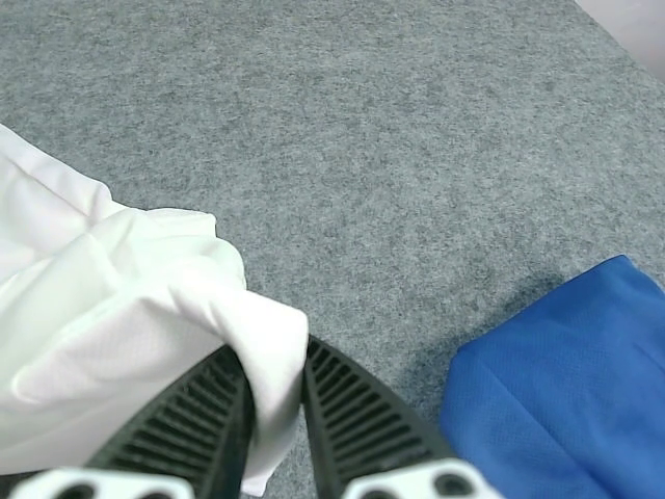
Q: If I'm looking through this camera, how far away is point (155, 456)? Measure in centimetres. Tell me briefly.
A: I'd say 8.2 centimeters.
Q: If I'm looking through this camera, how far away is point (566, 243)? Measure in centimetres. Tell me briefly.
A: I'd say 29.3 centimeters.
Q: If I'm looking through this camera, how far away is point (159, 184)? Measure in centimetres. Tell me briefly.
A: I'd say 27.9 centimeters.
